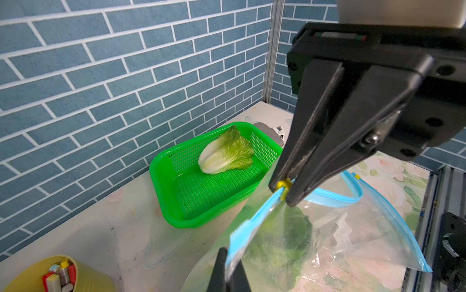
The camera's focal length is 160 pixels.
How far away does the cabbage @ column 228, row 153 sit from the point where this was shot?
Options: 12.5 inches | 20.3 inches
20.3 inches

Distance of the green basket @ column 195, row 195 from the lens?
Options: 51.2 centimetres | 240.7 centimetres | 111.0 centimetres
51.2 centimetres

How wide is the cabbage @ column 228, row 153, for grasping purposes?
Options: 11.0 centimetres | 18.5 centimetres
11.0 centimetres

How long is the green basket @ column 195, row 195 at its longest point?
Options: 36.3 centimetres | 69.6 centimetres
36.3 centimetres

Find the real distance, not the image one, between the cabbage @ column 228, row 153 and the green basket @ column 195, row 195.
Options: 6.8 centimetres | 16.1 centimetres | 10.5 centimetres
16.1 centimetres

